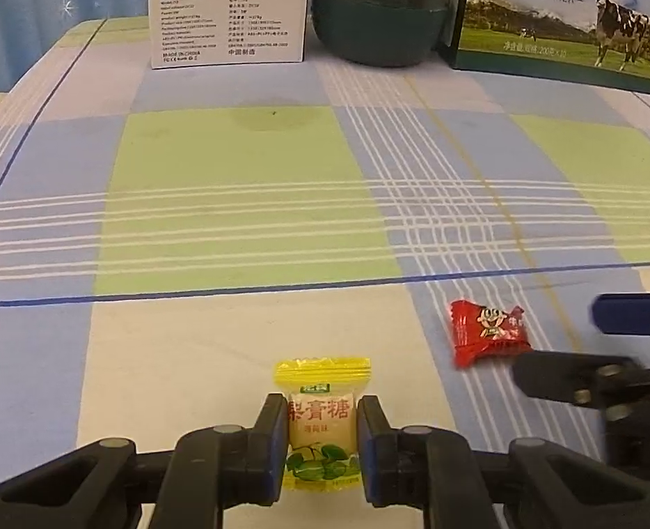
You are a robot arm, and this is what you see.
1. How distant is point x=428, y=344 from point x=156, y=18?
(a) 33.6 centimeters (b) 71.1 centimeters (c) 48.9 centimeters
(a) 33.6 centimeters
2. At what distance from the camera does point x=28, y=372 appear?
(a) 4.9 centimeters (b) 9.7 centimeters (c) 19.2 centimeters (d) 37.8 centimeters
(c) 19.2 centimeters
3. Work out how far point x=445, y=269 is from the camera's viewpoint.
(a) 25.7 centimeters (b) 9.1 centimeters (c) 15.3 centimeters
(a) 25.7 centimeters
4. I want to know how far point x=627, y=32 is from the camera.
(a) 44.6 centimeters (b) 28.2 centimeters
(a) 44.6 centimeters
